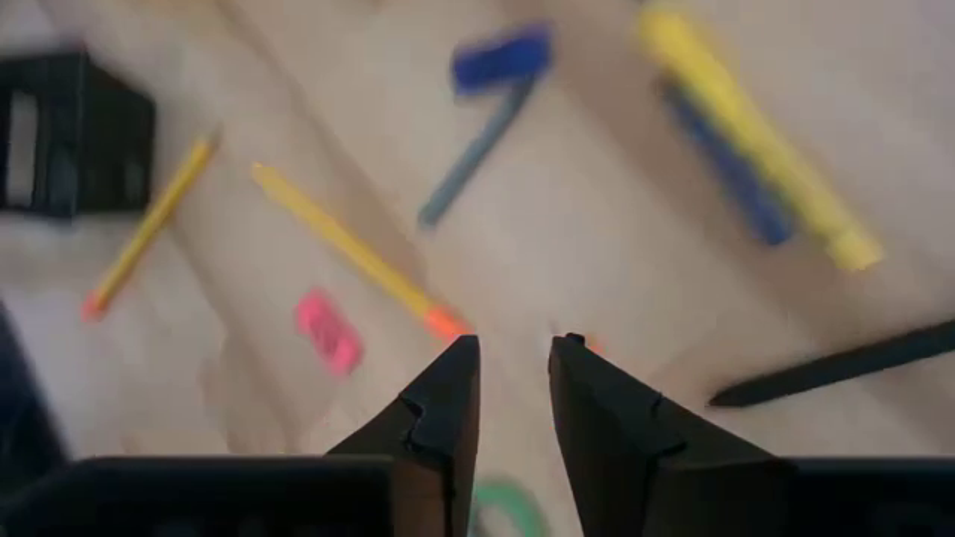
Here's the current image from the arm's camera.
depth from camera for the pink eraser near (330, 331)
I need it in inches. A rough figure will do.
11 inches.
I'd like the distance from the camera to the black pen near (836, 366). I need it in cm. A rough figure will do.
19 centimetres.
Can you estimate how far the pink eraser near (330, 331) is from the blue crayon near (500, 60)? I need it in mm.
171 millimetres.
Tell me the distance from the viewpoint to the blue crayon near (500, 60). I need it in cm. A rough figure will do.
24 centimetres.
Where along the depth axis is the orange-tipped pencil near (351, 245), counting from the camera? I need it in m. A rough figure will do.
0.27 metres.
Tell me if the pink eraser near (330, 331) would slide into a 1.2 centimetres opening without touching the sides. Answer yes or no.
No.
